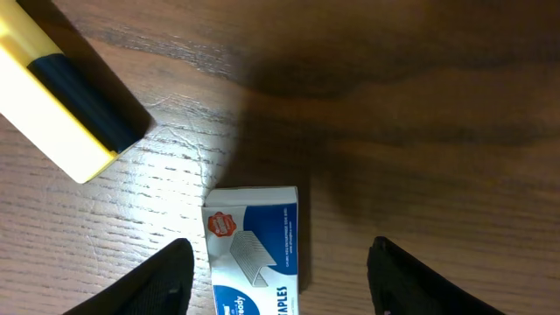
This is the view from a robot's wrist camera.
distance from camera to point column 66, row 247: 11.3 cm
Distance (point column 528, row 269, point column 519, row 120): 6.3 cm
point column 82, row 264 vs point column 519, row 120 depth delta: 2.4 cm
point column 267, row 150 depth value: 9.7 cm
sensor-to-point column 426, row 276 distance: 6.9 cm
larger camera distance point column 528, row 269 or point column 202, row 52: point column 528, row 269
